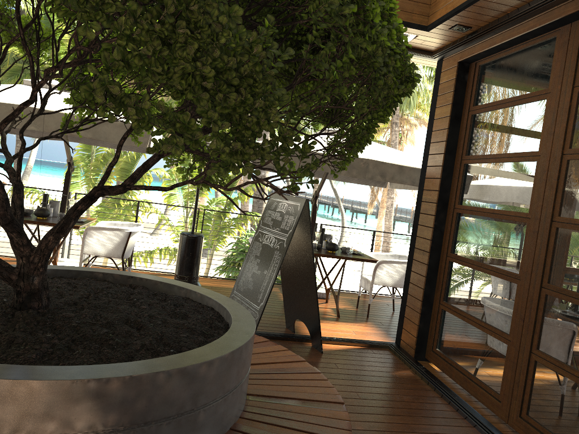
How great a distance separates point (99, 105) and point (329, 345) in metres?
3.10

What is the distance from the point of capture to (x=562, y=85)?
134 inches

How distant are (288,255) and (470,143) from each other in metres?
2.00

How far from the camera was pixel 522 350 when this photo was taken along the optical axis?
346 centimetres

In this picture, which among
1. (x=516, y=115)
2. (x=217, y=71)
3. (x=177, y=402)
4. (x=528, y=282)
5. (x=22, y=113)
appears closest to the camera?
(x=217, y=71)

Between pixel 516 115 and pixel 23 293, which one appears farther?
pixel 516 115

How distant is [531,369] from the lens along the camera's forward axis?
11.1 feet

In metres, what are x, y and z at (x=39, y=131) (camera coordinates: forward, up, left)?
(6.82, 1.03, 3.41)

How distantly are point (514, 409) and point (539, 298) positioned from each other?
81 centimetres

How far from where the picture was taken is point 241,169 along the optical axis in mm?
11778

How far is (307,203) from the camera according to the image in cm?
440

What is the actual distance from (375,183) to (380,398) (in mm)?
4427

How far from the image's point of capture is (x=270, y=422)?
6.60 feet

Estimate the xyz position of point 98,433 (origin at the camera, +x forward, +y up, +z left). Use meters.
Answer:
(1.47, -0.67, 0.56)

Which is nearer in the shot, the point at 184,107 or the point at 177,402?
the point at 177,402

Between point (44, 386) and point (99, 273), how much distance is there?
1505 millimetres

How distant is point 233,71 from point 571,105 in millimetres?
3039

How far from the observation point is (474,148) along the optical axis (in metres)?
4.45

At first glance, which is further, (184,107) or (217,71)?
(184,107)

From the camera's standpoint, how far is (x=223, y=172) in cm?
127

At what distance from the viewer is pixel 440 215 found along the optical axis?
472 centimetres

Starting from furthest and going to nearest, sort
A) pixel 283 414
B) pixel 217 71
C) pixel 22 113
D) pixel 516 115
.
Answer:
pixel 516 115 → pixel 22 113 → pixel 283 414 → pixel 217 71

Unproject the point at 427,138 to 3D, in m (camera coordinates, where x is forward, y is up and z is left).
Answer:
(5.07, 0.70, -1.39)
